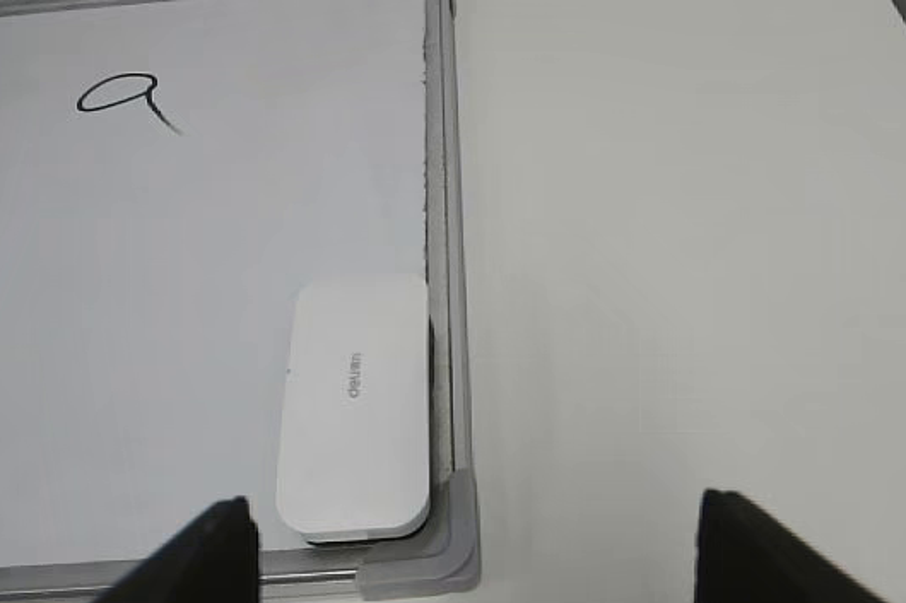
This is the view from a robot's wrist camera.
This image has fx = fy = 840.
Query: How far in front of the tool tip does the eraser located at (354,410) sit along the gripper's pointing direction, ignoring sideways offset (centimeters)?
Result: around 21.5 centimetres
Query: Is the eraser located at (354,410) sitting left or right of the fingertips?
Result: left
